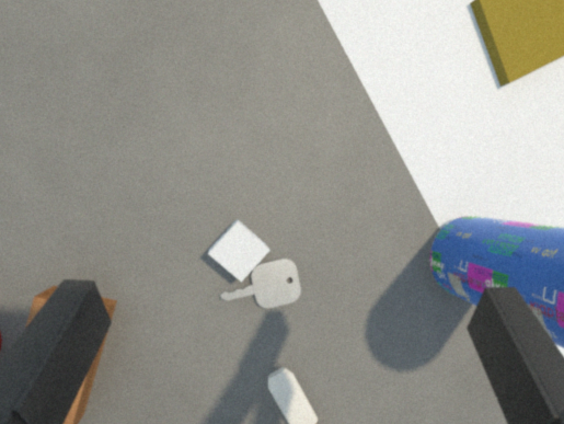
Q1. Find the real distance, not the image one, between the tile near (526, 24) and the key near (271, 284). In cm, please.
A1. 22.5

Q2. Is it the can near (557, 283) or the key near (271, 284) that's closer to the camera?
A2. can

Q3. How far away does the plug near (295, 405) sit from the point where this was shot, in cm?
A3. 23.3

Q4. what is distance of the block near (239, 250) to the camera
In cm, please.
A4. 21.4

